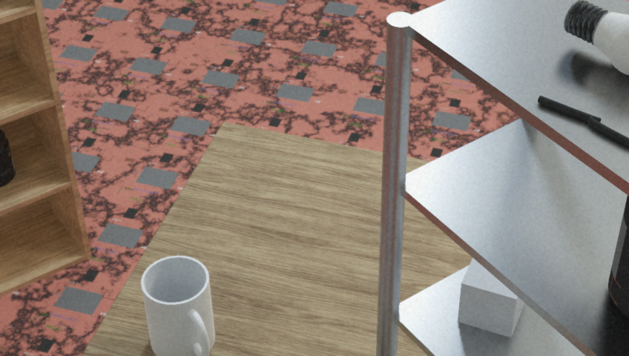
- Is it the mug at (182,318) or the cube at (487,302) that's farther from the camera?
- The mug, by depth.
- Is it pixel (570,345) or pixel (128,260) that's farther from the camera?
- Pixel (128,260), by depth.
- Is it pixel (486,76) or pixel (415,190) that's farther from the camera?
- Pixel (415,190), by depth.
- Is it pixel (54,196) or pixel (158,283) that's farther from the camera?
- Pixel (54,196), by depth.
